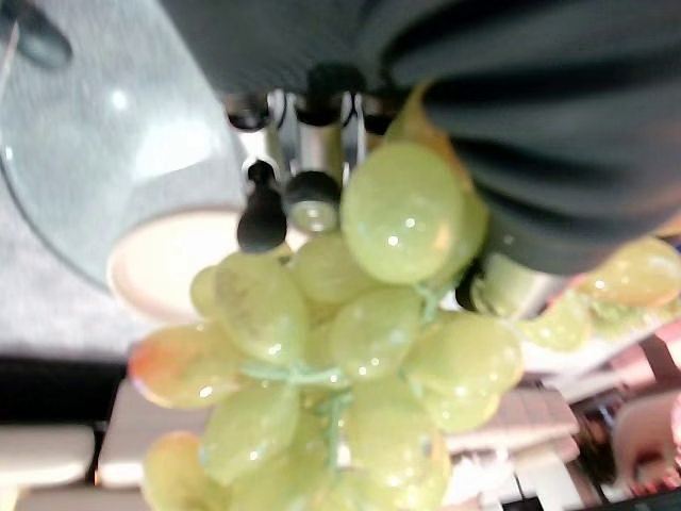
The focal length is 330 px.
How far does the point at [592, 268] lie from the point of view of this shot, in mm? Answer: 62
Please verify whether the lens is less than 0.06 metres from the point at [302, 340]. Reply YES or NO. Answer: NO
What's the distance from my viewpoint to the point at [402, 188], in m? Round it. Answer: 0.07
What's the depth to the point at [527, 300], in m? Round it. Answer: 0.08
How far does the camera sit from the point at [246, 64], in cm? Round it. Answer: 7
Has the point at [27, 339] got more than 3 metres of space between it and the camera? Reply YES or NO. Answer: NO
